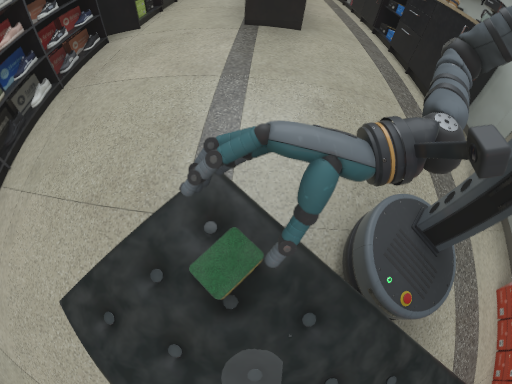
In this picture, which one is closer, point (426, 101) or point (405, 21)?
point (426, 101)

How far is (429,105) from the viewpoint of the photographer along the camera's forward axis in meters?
0.17

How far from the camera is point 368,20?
212.1 centimetres

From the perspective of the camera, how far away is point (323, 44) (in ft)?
5.45

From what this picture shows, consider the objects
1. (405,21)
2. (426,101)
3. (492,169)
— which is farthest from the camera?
(405,21)

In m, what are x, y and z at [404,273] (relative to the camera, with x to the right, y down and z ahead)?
(0.451, 0.248, 0.529)

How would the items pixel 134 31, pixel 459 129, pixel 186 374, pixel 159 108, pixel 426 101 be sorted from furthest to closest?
pixel 134 31
pixel 159 108
pixel 186 374
pixel 426 101
pixel 459 129

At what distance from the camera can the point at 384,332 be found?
0.27m

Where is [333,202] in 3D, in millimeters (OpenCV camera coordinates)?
(325, 44, 880)

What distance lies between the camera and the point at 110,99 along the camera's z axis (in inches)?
45.04

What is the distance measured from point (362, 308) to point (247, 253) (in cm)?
21.2

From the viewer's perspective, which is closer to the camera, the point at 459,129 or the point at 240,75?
the point at 459,129

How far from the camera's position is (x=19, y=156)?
90.2cm

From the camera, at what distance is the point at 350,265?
26.02 inches

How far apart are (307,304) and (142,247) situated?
0.928ft

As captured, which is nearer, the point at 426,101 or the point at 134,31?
the point at 426,101

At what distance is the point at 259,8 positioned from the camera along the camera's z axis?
1.61m

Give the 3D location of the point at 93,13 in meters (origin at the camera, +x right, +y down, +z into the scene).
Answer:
(-1.696, -1.863, 1.282)

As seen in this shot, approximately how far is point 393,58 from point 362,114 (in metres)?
1.45

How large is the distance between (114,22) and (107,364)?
3.06 meters

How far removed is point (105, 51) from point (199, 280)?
2486 millimetres

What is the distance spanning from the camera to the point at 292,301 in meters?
0.30

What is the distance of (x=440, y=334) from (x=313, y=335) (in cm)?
91.8
